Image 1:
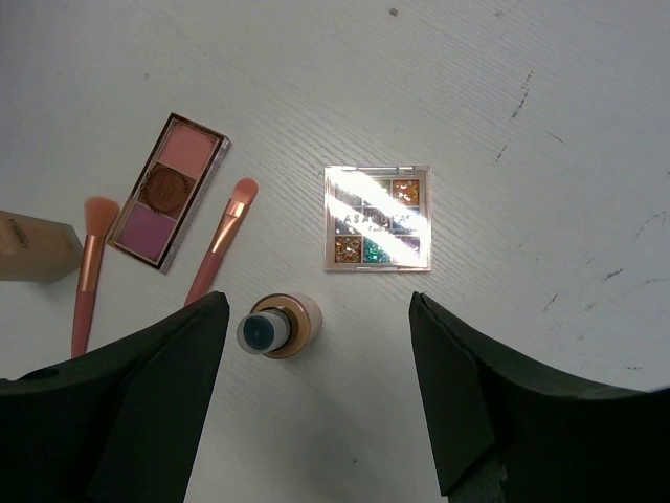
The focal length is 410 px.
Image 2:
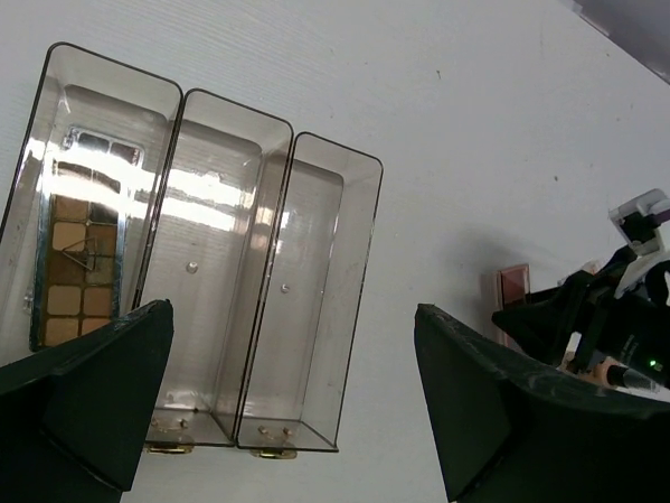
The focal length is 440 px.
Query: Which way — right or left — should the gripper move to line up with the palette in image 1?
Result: Left
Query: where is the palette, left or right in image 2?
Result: Left
